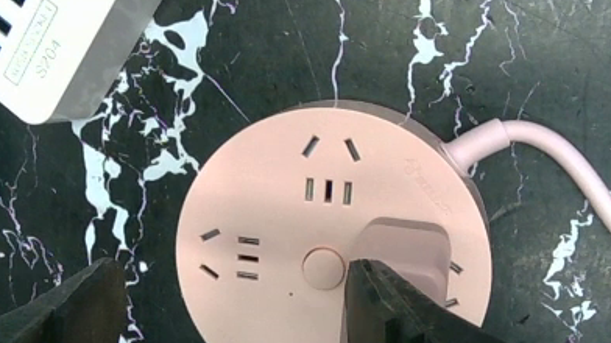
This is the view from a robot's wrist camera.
Q: If things can only be pushed rightward in the camera's view, which of the pink plug or the pink round socket hub should be pushed to widen the gap between them? Answer in JSON.
A: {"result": "the pink plug"}
Q: If this camera image were flipped horizontally twice, which side of the pink round socket hub would the pink plug be on: left or right? Answer in JSON.
A: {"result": "right"}
